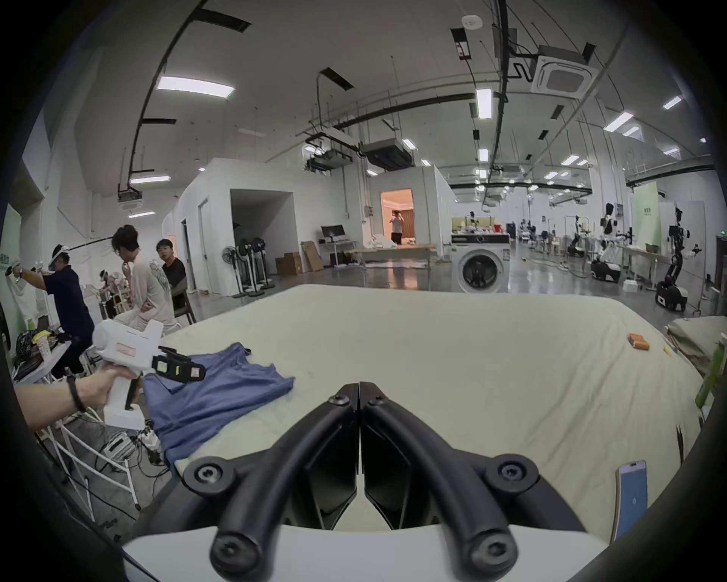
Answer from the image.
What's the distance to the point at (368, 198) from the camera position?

Roughly 7.10m.

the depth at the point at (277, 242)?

The camera is 6.09m from the point at (277, 242).

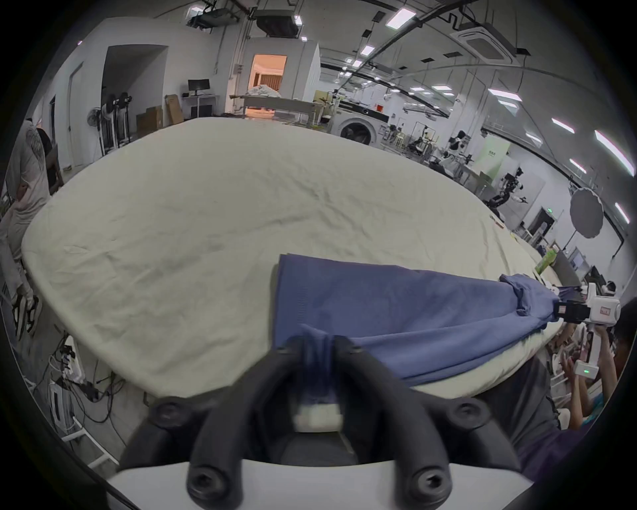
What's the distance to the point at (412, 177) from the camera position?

Roughly 0.64m.

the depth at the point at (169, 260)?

The camera is 0.15m from the point at (169, 260).

